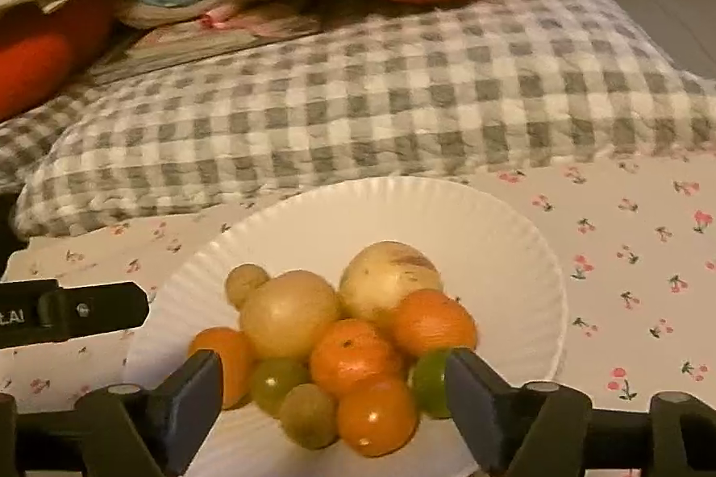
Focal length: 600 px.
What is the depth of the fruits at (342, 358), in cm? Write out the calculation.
Actual size ≈ 3.7 cm
Endpoints: (310, 369), (392, 343)
Size in pixels = √((392 - 310)² + (369 - 343)²) = 86 px
Distance = focal length · actual size / size in pixels = 600 · 3.7 / 86 = 25.8 cm
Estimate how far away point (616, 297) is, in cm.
28.6
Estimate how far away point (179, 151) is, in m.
0.443
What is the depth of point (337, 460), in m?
0.229
